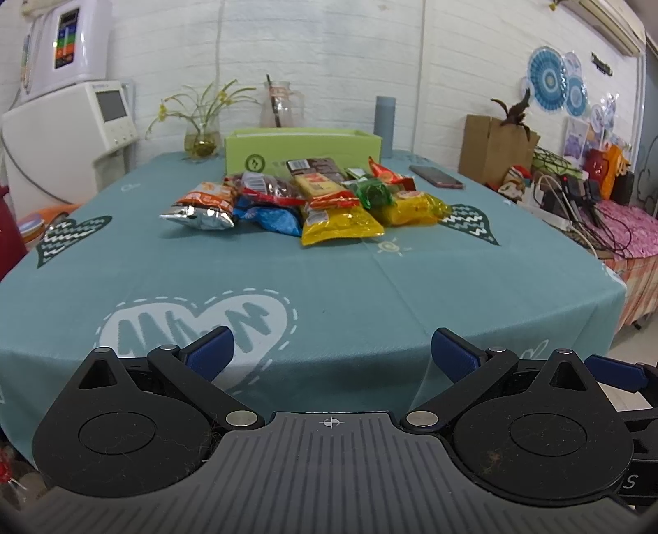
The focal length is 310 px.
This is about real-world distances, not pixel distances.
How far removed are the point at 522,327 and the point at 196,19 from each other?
1108 millimetres

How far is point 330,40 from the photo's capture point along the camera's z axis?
2.637 ft

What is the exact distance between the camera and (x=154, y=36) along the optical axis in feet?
2.160

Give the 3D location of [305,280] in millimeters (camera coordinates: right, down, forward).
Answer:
(-28, 21, 279)

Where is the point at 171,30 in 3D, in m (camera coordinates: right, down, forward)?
(-0.524, -0.726, 0.666)

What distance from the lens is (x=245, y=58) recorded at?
78.3 centimetres

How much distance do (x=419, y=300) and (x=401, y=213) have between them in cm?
15.7

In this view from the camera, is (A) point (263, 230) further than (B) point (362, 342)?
Yes

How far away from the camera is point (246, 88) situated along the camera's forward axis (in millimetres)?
833

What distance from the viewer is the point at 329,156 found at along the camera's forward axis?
0.528 m

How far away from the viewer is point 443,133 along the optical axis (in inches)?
40.83

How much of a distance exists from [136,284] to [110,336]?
2.87 inches

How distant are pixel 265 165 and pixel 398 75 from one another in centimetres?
69.3

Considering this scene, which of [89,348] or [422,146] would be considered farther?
[422,146]

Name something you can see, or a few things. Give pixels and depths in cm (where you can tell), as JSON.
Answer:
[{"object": "glass jug", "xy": [280, 105]}, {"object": "plant vase", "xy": [201, 137], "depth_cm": 75.6}, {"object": "light green box", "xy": [302, 150], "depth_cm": 51.2}, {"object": "silver-orange bag", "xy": [203, 205], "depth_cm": 33.2}, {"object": "grey bottle", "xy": [384, 125], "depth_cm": 82.8}, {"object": "cluttered side table", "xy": [576, 193], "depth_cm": 78.4}]

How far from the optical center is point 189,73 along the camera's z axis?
762 millimetres

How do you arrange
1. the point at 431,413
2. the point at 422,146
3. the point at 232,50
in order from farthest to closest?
the point at 422,146 → the point at 232,50 → the point at 431,413

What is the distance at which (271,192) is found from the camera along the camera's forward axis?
0.344 metres
